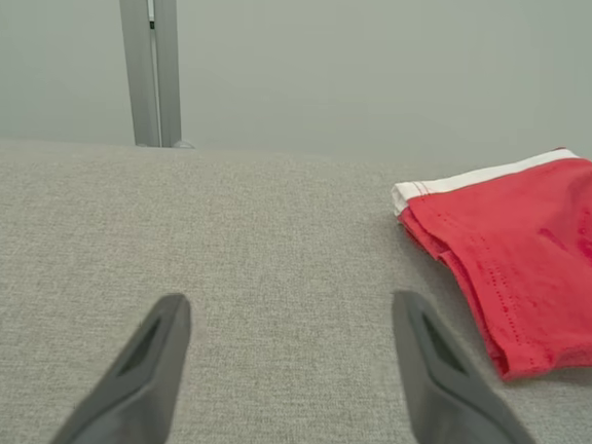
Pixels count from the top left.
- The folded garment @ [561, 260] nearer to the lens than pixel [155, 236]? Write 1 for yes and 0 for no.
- 1
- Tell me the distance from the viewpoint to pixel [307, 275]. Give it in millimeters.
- Roughly 289 millimeters from the viewpoint.
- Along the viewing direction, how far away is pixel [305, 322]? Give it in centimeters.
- I'd say 25.4 centimeters.
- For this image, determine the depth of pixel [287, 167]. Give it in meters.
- Pixel [287, 167] sits about 0.428 meters away.
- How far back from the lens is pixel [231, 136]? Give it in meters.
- 0.759 meters, roughly.
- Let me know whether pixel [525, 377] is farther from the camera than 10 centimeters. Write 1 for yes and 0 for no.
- 1
